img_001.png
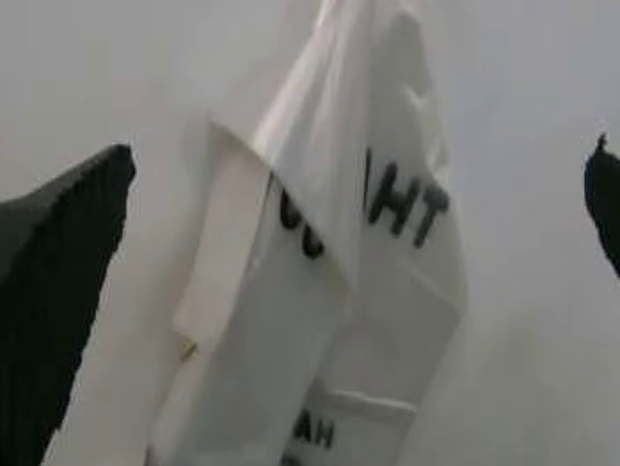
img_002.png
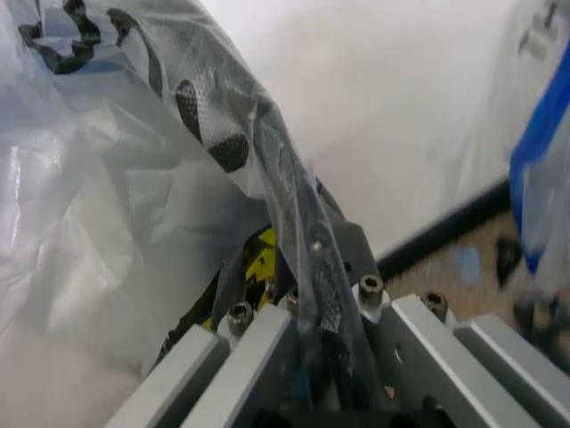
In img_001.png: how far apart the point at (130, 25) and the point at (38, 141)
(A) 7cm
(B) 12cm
A
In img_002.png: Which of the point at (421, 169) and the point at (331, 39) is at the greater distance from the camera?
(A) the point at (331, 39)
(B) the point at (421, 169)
B
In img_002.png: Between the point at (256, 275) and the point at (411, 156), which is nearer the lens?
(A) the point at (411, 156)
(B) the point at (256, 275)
B
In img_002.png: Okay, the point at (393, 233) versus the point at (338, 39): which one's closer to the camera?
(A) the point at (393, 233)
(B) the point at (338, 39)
B
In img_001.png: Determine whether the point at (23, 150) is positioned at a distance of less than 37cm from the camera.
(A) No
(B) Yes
B
